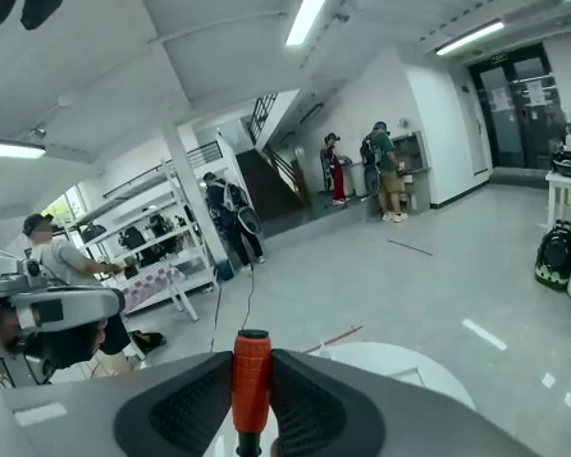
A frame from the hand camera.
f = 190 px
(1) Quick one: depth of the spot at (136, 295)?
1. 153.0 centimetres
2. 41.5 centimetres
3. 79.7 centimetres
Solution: 1.
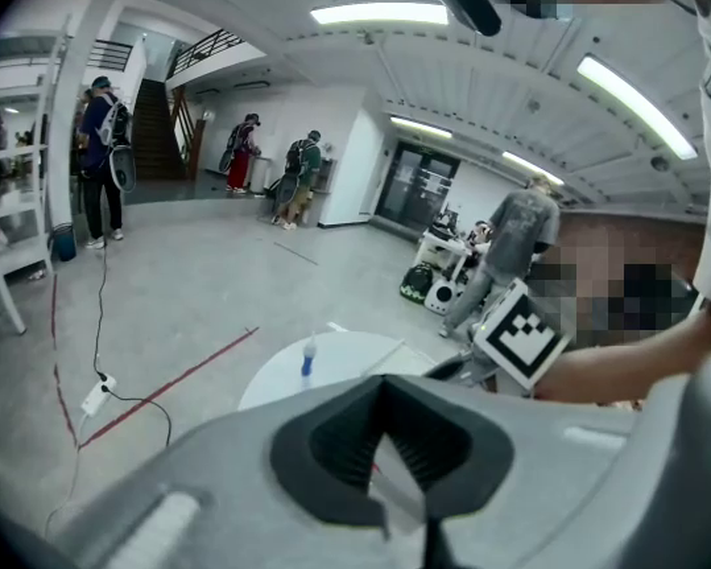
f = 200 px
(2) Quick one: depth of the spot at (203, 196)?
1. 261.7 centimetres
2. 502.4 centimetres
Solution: 1.
